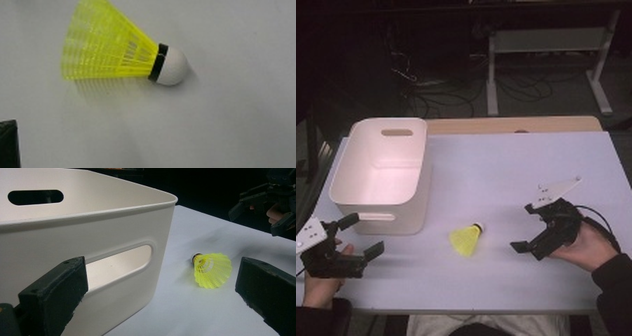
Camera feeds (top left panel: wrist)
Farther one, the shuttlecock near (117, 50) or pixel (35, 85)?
pixel (35, 85)
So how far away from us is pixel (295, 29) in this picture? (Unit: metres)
0.240 m
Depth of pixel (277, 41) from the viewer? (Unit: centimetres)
23.4 cm
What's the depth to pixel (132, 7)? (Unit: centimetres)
26.3 cm
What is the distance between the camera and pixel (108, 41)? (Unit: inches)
7.3 in
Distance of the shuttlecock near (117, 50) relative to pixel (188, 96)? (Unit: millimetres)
60 mm
